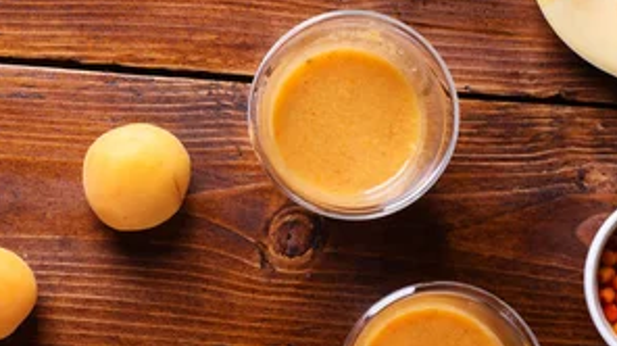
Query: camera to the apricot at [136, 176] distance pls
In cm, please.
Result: 70.8
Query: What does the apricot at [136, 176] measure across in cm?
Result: 4.5
